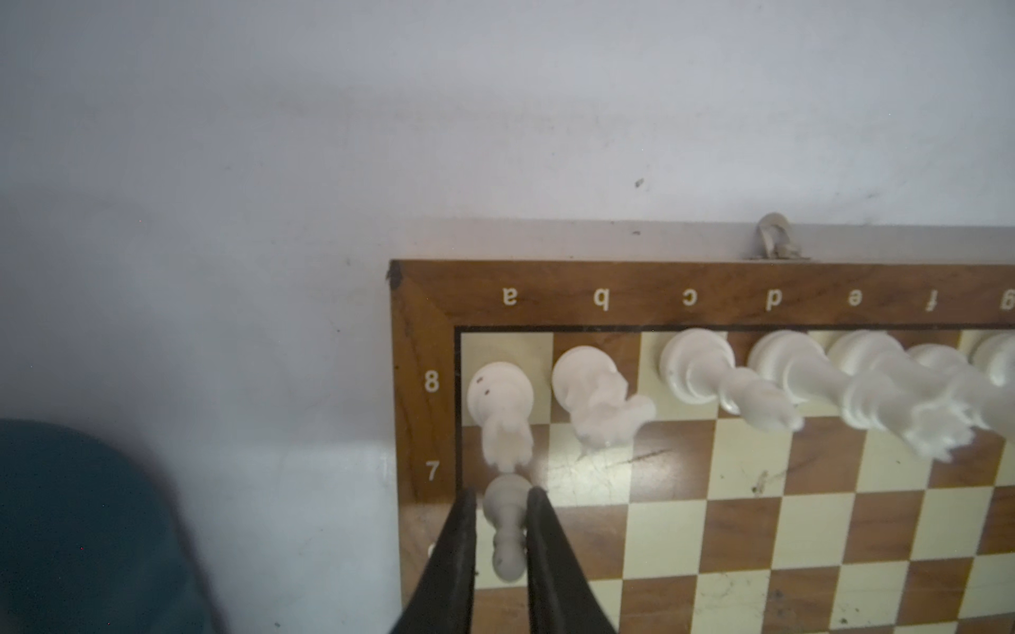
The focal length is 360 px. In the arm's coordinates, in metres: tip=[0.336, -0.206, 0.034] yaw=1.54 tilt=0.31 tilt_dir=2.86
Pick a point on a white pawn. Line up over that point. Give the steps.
White pawn: at (508, 516)
Where the gripper would land: (500, 513)
Offset right in the picture ≈ 0.002 m
Offset up in the picture ≈ 0.002 m
Picture right, in the arm's axes = (cos(yaw), sin(yaw)) = (cos(1.54), sin(1.54)) = (0.031, 1.000)
Picture up, in the arm's axes = (-sin(yaw), cos(yaw)) = (-1.000, 0.031)
Move = offset right × picture right + offset up × picture up = 0.002 × (0.031, 1.000) + 0.002 × (-1.000, 0.031) = (-0.002, 0.002) m
Target = tip + move = (0.336, -0.206) + (-0.002, 0.002) = (0.334, -0.204) m
Distance to move = √((-0.002)² + 0.002²) = 0.003 m
Already lined up (within 0.02 m)? 0.003 < 0.02, so yes
